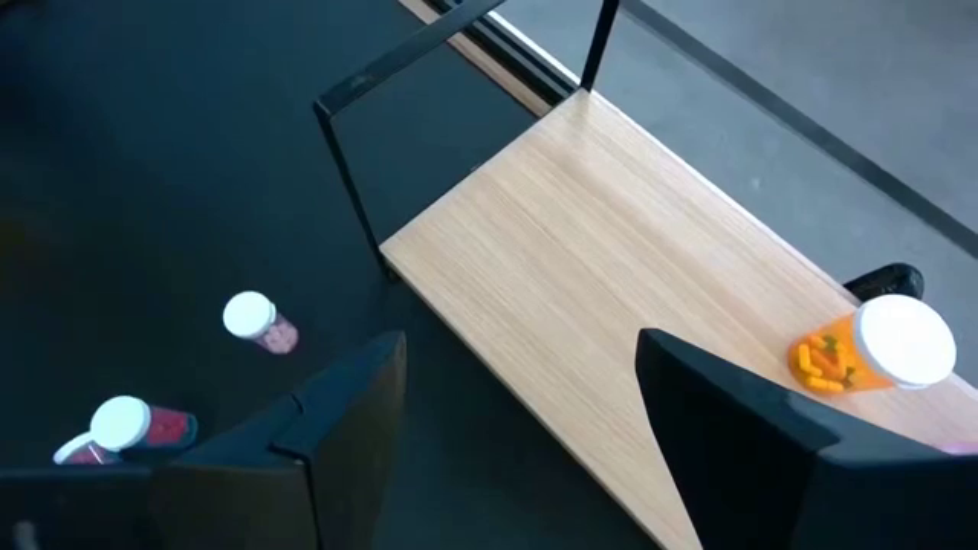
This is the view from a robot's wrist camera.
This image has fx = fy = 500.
left or right the orange bottle at (x=864, y=350) ... right
